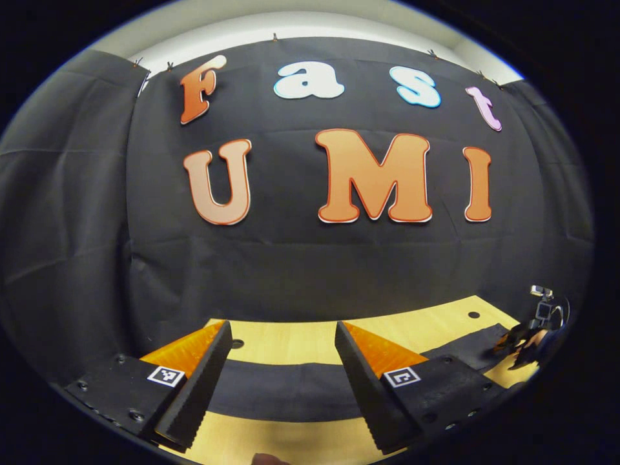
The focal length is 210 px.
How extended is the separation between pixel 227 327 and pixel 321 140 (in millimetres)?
587

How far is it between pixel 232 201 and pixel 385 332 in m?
0.707

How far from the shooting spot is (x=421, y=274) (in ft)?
2.095

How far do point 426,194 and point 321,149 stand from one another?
36.5 cm

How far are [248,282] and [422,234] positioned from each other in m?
0.611

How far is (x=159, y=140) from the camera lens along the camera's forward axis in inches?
23.17

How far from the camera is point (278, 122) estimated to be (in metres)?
0.561

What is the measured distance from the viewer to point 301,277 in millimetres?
652

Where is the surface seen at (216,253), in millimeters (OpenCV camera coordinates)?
(-328, 84, 672)

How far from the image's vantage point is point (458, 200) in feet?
1.897

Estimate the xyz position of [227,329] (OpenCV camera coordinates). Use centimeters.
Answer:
(-6.0, 8.3, 13.1)

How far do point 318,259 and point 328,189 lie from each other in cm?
24.5

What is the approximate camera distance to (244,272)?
0.662 m

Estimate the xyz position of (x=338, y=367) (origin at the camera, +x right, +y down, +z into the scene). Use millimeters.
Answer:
(86, 393, 424)

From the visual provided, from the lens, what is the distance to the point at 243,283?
669mm

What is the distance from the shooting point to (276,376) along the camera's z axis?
1.288 feet

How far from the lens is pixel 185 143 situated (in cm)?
59.8

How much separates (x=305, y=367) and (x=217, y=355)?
457 millimetres
